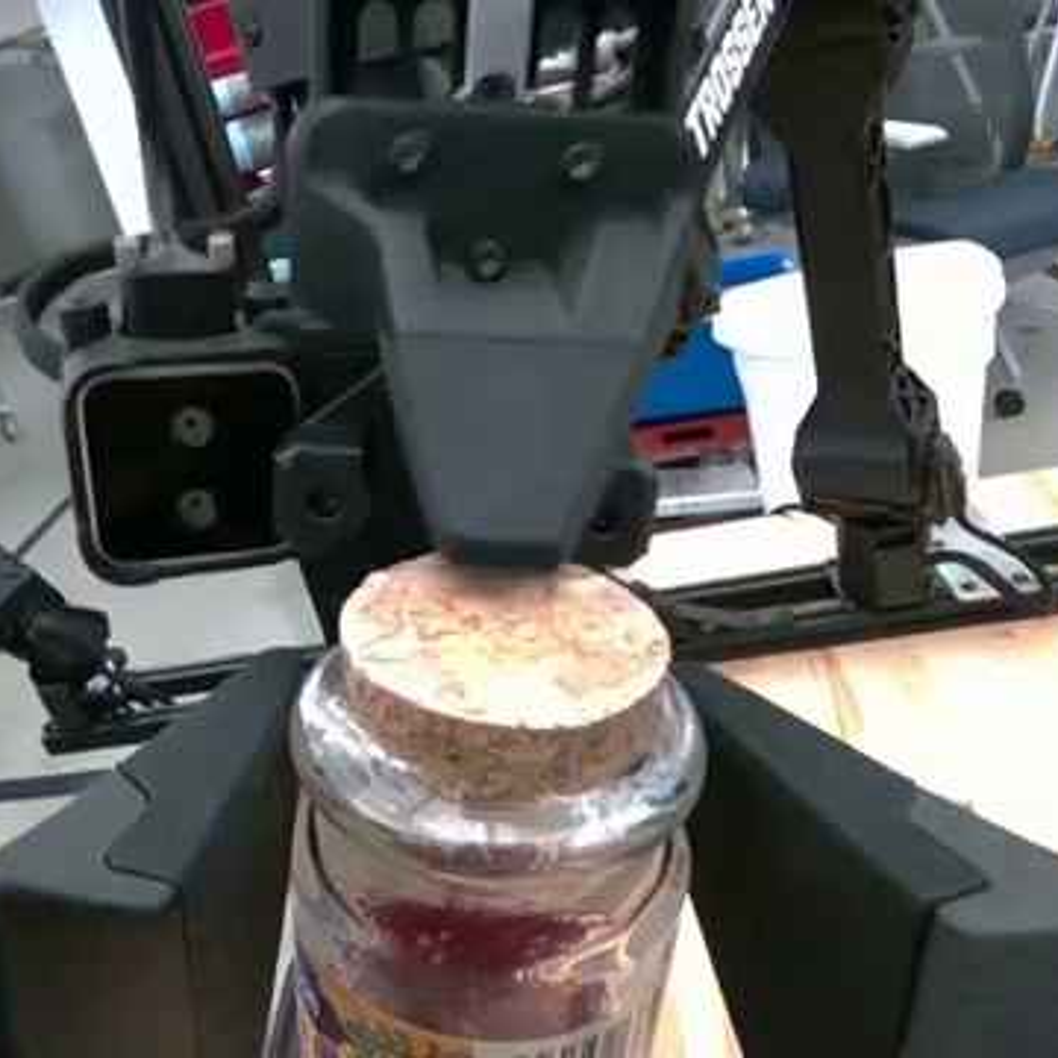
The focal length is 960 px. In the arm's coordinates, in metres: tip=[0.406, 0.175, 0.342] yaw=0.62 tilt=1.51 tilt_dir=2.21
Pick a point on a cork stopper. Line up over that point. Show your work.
Cork stopper: at (504, 662)
Where the gripper would land: (490, 696)
Offset right in the image ≈ 0.005 m
Offset up in the image ≈ -0.019 m (measured parallel to the ground, though from here the point appears above the landing spot)
Image right, in the arm's axes = (cos(yaw), sin(yaw)) = (cos(0.62), sin(0.62)) = (0.814, 0.581)
Image up, in the arm's axes = (-sin(yaw), cos(yaw)) = (-0.581, 0.814)
Move = offset right × image right + offset up × image up = 0.005 × (0.814, 0.581) + (-0.019) × (-0.581, 0.814) = (0.015, -0.013) m
New position = tip + move = (0.406, 0.175) + (0.015, -0.013) = (0.421, 0.162) m
Length of the move = √(0.015² + (-0.013)²) = 0.01985 m
Already lined up (within 0.02 m)? 0.01985 < 0.02, so yes
